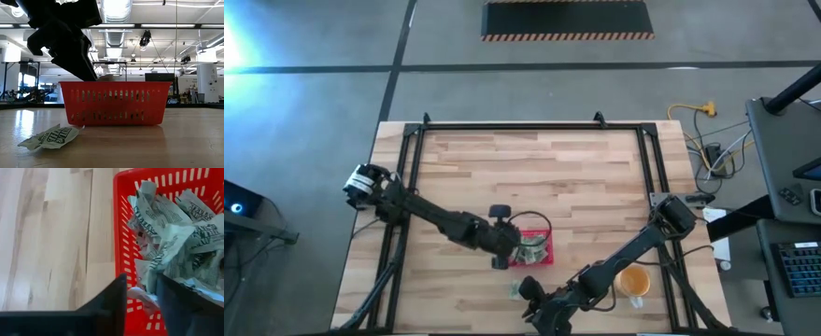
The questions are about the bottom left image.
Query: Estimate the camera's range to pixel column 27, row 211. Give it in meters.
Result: The depth is 0.274 m.
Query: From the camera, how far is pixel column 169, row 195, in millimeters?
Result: Around 166 mm.
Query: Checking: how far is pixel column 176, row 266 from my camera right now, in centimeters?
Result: Its depth is about 10.8 cm.
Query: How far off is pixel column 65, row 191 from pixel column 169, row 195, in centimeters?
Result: I get 17.0 cm.
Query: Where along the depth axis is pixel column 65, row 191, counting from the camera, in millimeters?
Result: Maybe 256 mm.
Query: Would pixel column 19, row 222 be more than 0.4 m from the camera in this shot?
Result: Nope
